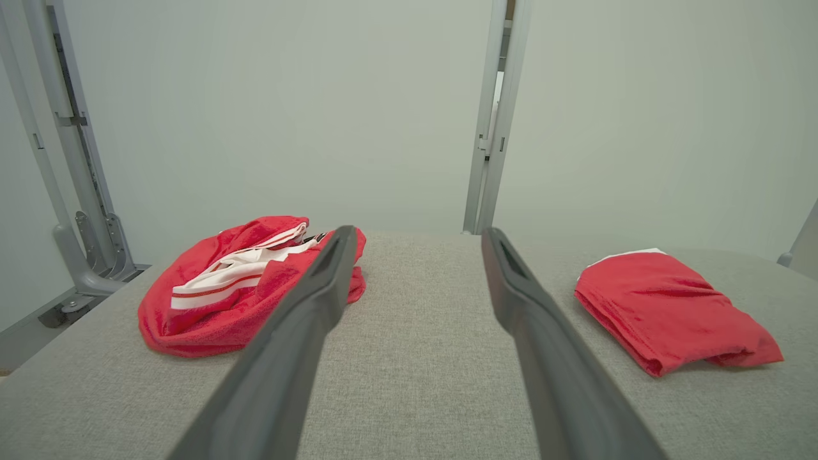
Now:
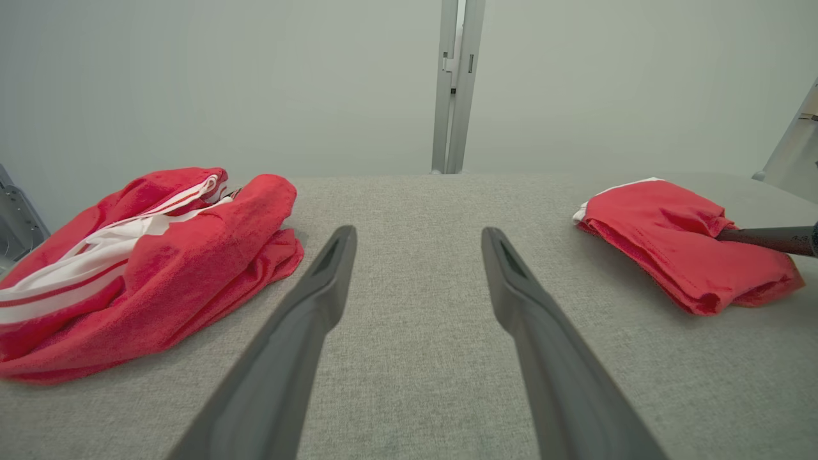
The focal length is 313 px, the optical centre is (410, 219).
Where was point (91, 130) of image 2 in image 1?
[187, 175]
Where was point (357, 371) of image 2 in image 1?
[405, 371]
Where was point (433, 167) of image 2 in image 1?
[464, 229]
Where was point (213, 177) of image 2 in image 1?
[304, 224]
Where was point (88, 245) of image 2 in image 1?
[221, 264]
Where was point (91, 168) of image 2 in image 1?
[180, 206]
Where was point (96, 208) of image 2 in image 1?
[215, 239]
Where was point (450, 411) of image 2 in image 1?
[472, 406]
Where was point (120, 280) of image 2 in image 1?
[239, 291]
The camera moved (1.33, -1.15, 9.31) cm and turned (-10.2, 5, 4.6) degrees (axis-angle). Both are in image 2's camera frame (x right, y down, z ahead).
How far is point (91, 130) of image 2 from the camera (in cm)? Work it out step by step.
In image 1: (187, 175)
Lens distortion: too large to triangulate
Estimated depth ≈ 63.0 cm
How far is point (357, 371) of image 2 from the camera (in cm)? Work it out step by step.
In image 1: (405, 371)
Lens distortion: small
Without the rotation = (405, 371) rotated by (10.2, -5, -4.6) degrees = (388, 308)
Disparity in y = 308 − 371 = -63 px
Pixels from centre = 308 − 219 = 89 px
Depth = (focal length × move down − pixels from centre × move ahead) / disparity = (313 × (-1.15) − 89 × 9.31) / (-63) = (-359.95 − 828.59) / (-63) = -1188.54 / (-63) = 18.9 cm
